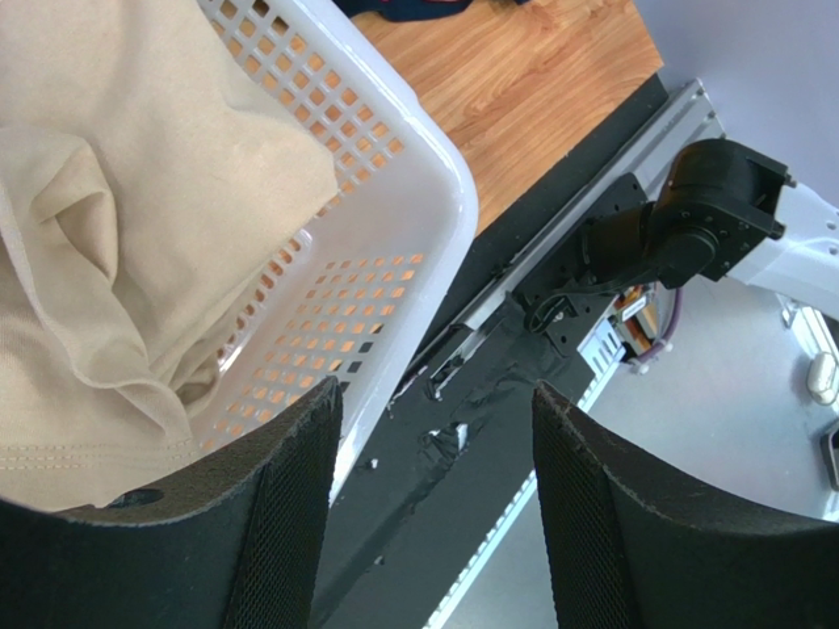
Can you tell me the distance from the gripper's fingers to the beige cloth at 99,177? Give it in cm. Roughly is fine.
15
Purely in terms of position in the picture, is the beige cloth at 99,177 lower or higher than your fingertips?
higher
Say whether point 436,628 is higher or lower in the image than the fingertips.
lower
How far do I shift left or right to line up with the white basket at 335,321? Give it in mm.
left by 52
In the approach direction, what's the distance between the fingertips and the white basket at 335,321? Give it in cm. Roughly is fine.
10
